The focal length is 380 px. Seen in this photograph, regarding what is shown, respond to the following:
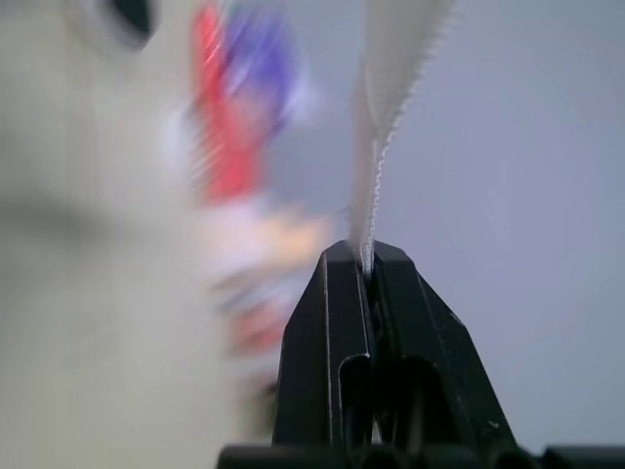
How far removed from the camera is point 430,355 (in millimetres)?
60

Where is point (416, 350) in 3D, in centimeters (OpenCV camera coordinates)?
(1.6, 1.8, 6.0)

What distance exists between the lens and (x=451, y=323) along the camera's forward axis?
66 millimetres

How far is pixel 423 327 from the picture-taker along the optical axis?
6.4 centimetres

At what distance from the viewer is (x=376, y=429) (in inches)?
2.64

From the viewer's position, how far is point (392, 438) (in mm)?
66

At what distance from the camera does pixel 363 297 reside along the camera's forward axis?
69mm

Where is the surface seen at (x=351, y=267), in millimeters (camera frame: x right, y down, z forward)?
(8, 6, 76)

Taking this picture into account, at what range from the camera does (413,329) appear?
0.063 metres

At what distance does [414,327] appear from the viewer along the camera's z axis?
0.063m

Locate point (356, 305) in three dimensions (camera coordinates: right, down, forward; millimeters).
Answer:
(8, 12, 68)

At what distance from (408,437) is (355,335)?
1.9cm

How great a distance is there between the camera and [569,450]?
2.03 inches

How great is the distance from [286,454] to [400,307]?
3.0 cm
